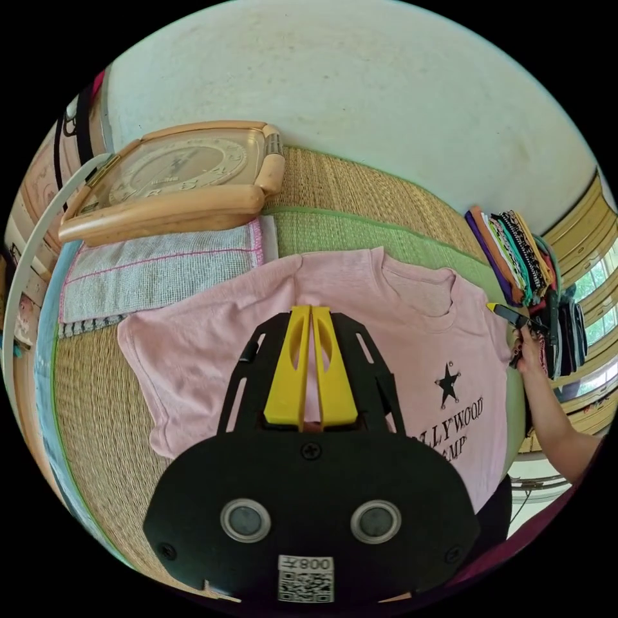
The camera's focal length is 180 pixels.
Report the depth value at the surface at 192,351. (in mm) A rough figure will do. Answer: 170
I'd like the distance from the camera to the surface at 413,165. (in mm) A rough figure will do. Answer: 455
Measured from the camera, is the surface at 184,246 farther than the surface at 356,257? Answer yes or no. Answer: no
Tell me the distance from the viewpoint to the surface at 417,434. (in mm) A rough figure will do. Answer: 220
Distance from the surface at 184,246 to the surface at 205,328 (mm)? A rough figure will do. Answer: 117
